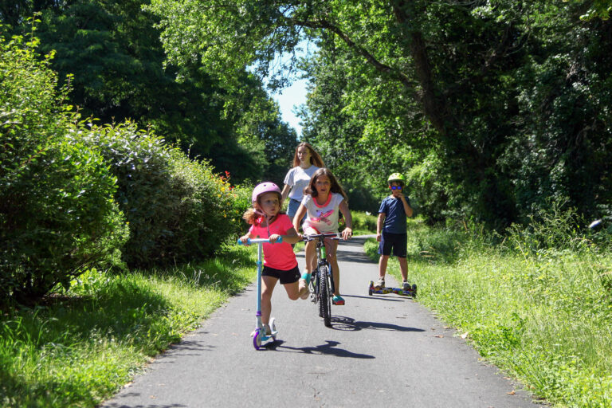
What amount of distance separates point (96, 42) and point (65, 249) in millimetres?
21610

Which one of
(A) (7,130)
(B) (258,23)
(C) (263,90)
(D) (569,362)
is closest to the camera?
(D) (569,362)

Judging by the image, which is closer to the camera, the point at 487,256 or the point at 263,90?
the point at 487,256

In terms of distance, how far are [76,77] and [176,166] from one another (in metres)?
16.3

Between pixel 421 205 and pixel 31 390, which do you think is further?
pixel 421 205

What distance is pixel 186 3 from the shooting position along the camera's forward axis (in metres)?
17.5

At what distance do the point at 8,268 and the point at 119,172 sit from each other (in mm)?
3481

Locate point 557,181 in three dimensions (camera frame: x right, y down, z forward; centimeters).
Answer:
(629, -57, 1406)

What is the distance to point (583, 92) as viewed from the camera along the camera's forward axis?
45.2 ft

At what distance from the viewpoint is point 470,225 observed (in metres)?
19.7

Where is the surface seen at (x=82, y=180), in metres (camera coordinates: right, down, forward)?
(-2.48, -0.26, 6.23)

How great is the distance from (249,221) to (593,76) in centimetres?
1111

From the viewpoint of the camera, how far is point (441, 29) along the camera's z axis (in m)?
16.8

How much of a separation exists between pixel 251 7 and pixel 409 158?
983 cm

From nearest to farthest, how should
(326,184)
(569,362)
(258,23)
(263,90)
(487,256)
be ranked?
(569,362)
(326,184)
(487,256)
(258,23)
(263,90)

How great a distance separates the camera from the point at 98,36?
24.9 meters

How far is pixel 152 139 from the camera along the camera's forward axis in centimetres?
952

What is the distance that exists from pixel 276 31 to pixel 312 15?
125cm

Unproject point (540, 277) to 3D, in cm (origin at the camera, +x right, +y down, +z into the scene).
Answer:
(316, 99, 757)

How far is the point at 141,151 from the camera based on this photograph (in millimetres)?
8922

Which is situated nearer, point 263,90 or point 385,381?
point 385,381

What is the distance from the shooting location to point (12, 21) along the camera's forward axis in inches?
1028

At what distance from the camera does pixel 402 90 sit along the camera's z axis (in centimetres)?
1838
